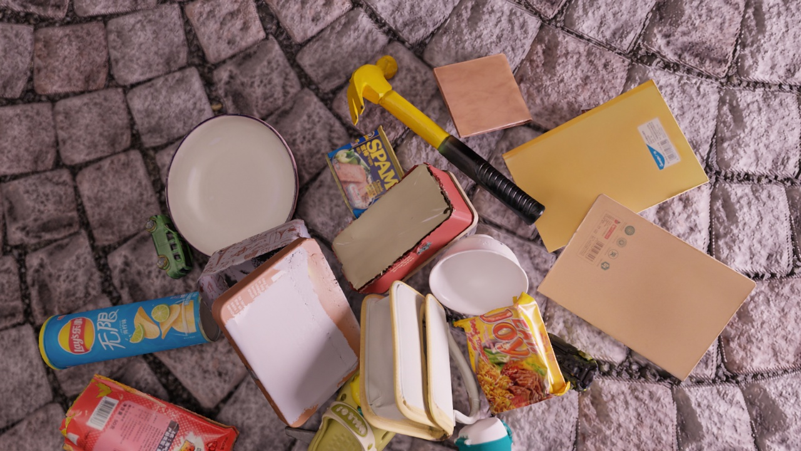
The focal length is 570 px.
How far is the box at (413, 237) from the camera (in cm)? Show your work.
Edges: (343, 273), (461, 187)
Physical span ≈ 17.5 cm
Apparent span = √((461 − 343)² + (273 − 187)²) = 146 px
Depth = focal length × physical span ÷ apparent span = 570 × 17.5 ÷ 146 = 68.3 cm
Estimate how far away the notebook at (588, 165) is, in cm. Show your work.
Edges: (534, 223), (690, 146)
Physical span ≈ 21.9 cm
Apparent span = √((690 − 534)² + (223 − 146)²) = 174 px
Depth = focal length × physical span ÷ apparent span = 570 × 21.9 ÷ 174 = 71.7 cm
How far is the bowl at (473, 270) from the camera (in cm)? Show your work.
Edges: (429, 277), (528, 278)
Physical span ≈ 12.2 cm
Apparent span = √((528 − 429)² + (278 − 277)²) = 99 px
Depth = focal length × physical span ÷ apparent span = 570 × 12.2 ÷ 99 = 70.2 cm
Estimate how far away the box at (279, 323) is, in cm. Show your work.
Edges: (225, 247), (325, 402)
Physical span ≈ 20.7 cm
Apparent span = √((325 − 225)² + (402 − 247)²) = 184 px
Depth = focal length × physical span ÷ apparent span = 570 × 20.7 ÷ 184 = 64.1 cm
